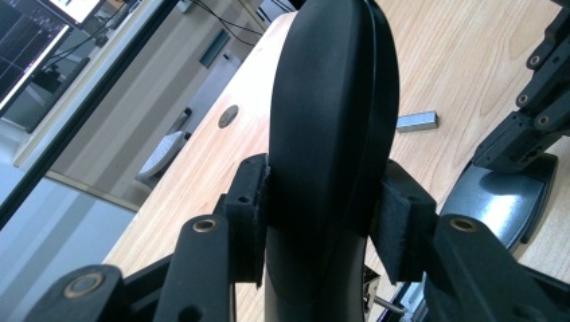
In this image, the depth of the point at (528,77) is roughly 230 millimeters.
The camera's distance to the point at (545,232) is greater than its distance to the point at (406,255) by 104 millimeters.
In this photo, of the point at (75,195) and the point at (104,81), the one closer to the camera is the point at (104,81).
From where the picture was taken, the point at (61,164) is about 1225 millimeters away.
